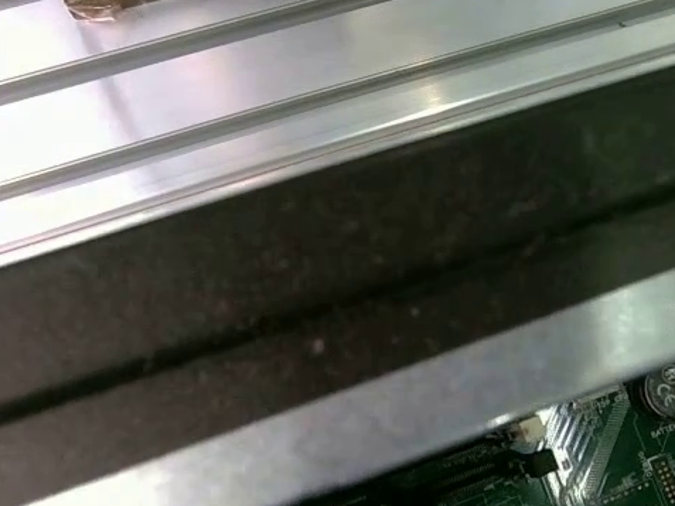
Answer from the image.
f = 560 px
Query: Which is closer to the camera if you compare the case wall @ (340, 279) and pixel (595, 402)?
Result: case wall @ (340, 279)
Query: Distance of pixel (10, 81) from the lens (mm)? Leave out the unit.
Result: 224
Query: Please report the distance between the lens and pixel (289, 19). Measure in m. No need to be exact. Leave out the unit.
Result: 0.23
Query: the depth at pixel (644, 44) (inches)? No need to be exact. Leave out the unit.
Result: 9
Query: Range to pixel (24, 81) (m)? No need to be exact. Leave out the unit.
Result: 0.22
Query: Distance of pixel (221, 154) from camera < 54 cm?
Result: Yep
